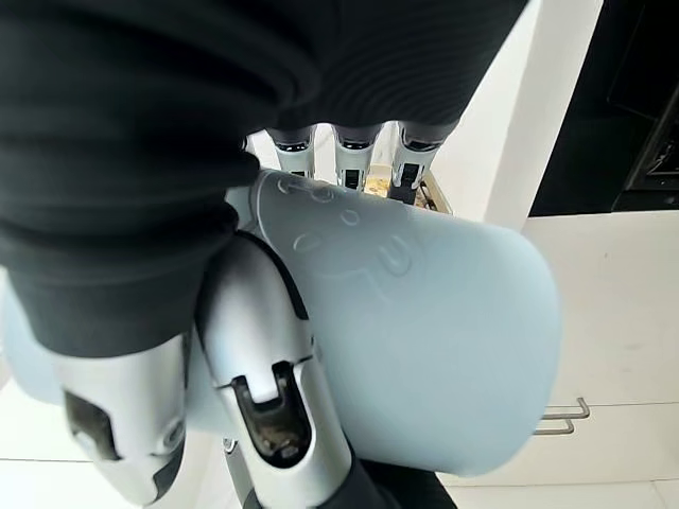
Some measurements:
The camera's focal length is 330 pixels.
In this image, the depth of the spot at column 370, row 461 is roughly 3.9 inches.
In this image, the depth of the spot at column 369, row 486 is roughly 3.1 inches.
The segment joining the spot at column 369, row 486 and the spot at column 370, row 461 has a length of 0.9 inches.
